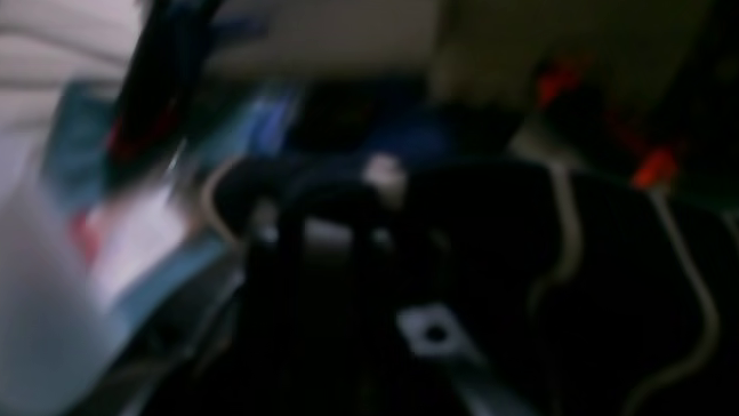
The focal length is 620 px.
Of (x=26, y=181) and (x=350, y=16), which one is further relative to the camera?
(x=350, y=16)

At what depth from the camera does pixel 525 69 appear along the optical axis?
0.519 m

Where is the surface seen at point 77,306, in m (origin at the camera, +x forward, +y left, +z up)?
(0.300, 0.148, -0.050)

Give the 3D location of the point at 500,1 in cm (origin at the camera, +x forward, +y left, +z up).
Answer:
(51.8, -9.9, 15.6)

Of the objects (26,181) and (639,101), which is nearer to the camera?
(26,181)

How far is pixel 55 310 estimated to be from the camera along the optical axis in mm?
288

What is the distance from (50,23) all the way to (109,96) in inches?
5.94

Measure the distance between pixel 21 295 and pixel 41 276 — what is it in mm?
13

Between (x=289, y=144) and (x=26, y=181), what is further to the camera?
(x=289, y=144)

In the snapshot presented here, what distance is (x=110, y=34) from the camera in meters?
0.578

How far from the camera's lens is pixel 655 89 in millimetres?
510

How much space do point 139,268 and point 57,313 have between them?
0.095m

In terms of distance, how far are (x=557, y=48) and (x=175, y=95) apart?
0.982 ft

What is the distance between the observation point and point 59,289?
28.6 centimetres

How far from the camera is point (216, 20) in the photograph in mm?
497

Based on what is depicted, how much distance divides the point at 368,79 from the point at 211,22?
12.9 cm

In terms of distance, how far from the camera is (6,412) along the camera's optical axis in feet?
1.018

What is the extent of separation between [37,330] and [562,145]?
356mm

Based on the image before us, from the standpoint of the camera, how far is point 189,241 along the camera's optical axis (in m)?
0.399

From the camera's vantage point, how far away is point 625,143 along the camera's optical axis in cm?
46.0

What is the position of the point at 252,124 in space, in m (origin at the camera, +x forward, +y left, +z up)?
(0.480, 0.090, 0.062)
